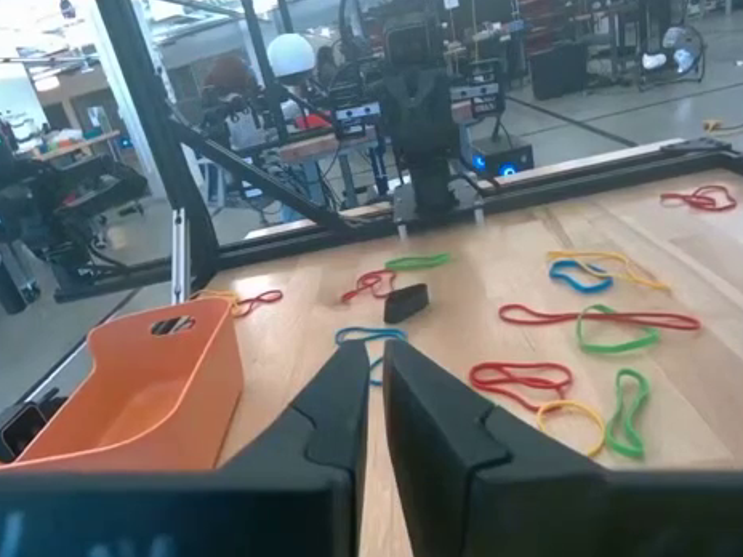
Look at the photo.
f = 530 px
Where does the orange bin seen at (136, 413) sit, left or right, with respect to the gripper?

Left.

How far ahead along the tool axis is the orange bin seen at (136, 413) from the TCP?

Roughly 0.298 meters.

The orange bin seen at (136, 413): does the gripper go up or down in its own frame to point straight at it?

Down.

